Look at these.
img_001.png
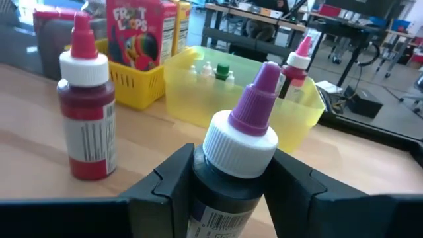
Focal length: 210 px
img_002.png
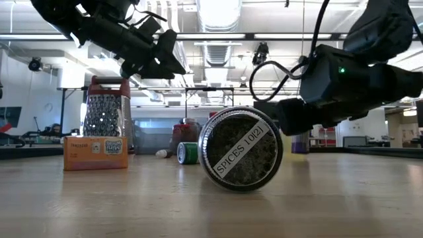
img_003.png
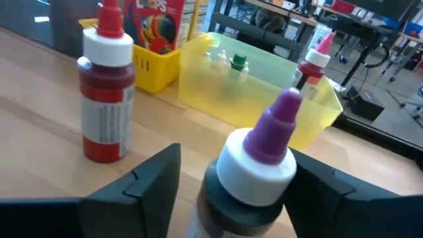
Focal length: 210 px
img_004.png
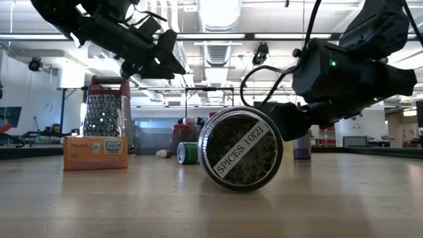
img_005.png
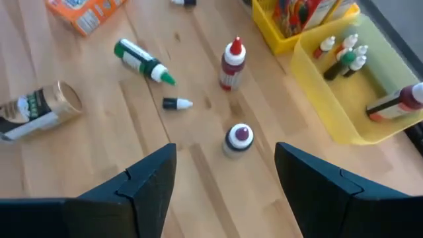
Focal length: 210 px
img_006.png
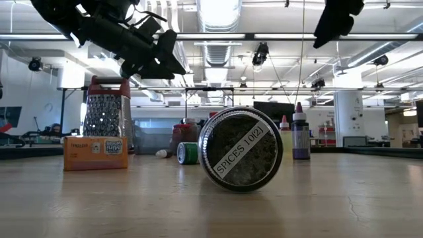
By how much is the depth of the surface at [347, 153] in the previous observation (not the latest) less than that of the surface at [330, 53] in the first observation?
4.792 m
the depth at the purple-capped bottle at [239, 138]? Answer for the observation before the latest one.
0.245 m
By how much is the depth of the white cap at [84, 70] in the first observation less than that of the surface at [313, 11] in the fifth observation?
0.179 m
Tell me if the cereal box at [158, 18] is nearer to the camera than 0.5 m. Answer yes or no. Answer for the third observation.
Yes
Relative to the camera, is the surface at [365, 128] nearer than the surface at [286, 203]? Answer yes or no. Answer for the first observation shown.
No
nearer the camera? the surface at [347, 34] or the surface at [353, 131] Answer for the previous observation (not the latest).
The surface at [353, 131]
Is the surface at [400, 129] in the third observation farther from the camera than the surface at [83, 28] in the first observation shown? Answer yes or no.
Yes
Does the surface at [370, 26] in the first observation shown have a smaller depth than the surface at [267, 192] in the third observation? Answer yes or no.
No
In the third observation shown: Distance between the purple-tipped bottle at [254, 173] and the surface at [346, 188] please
0.027 m
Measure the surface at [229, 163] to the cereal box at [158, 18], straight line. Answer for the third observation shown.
0.229 m
